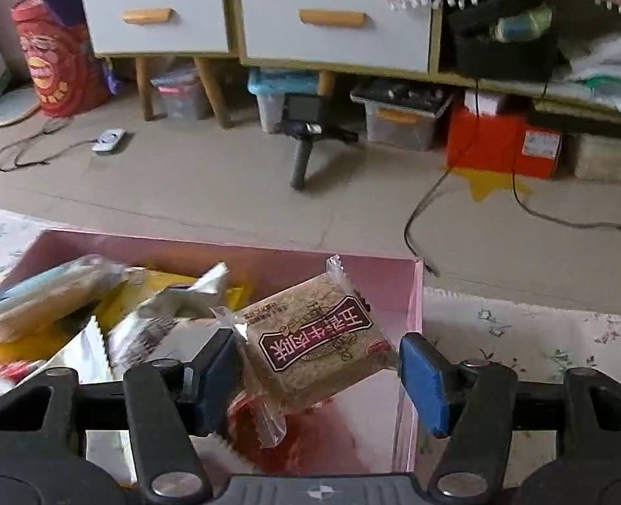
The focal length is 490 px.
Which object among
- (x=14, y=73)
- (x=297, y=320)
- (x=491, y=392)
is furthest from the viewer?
(x=14, y=73)

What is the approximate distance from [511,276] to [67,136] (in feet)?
3.60

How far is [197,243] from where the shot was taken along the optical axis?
0.28m

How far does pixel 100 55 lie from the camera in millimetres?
1002

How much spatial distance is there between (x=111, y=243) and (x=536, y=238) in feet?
2.39

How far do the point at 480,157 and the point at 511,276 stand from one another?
11.22 inches

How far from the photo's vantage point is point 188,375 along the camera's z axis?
99 millimetres

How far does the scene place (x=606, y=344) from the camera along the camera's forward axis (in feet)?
0.85

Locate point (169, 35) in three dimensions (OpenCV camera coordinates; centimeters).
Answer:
(-29.9, -45.0, 91.9)

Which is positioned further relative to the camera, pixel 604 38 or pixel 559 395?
pixel 604 38

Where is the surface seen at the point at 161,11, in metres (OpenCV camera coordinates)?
(-0.307, -0.486, 0.876)

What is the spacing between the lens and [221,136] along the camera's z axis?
1080 mm

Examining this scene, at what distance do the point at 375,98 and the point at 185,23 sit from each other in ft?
1.37

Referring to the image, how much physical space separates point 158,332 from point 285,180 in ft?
2.54

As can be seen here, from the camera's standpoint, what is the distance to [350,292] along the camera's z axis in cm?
14.8

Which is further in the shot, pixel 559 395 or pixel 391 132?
pixel 391 132

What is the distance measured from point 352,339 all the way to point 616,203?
3.088 feet

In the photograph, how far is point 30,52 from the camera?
1100 millimetres

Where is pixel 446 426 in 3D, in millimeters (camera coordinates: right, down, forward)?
(26, 35, 90)

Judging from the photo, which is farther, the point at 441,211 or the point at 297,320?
the point at 441,211

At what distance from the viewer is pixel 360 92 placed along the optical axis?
0.93m

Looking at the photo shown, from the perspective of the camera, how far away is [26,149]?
3.672 ft

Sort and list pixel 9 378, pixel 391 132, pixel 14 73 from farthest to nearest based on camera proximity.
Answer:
pixel 14 73 > pixel 391 132 > pixel 9 378
